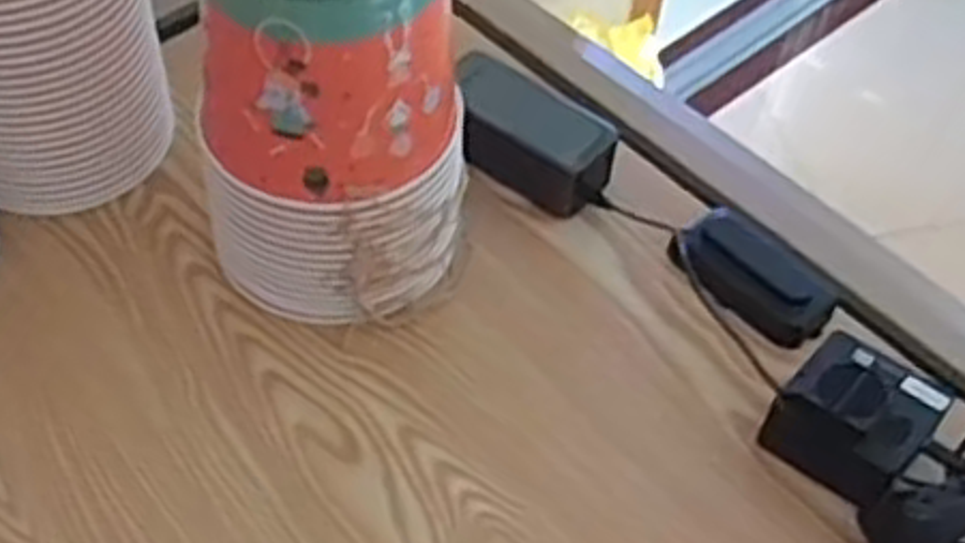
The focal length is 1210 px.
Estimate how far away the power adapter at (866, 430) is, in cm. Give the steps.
Edge pixels: (789, 379), (918, 456)
Physical size ≈ 8.7 cm
Size in pixels = √((918 - 789)² + (456 - 379)²) = 150 px
Distance = focal length · physical size / size in pixels = 1210 · 8.7 / 150 = 70.2 cm
